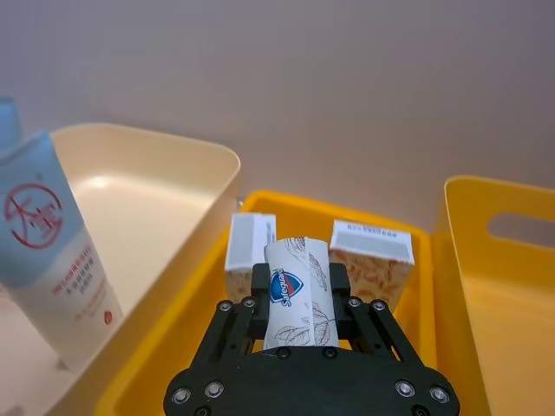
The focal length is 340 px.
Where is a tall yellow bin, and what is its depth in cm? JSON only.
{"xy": [496, 347], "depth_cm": 30.5}
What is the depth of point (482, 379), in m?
0.158
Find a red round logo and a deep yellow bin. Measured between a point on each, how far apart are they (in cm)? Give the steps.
Red round logo: pixel (33, 207), depth ≈ 19.4 cm
Deep yellow bin: pixel (166, 350), depth ≈ 22.4 cm
Gap across the image ≈ 11.6 cm
Depth gap = 22.4 − 19.4 = 3.0 cm
Straight-line distance = √(gap across the image² + depth gap²) = √(11.6² + 3.0²) = 12.0 cm
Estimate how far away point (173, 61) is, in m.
0.389
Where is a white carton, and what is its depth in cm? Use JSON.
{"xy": [376, 256], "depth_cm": 24.3}
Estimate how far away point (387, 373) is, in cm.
11.0
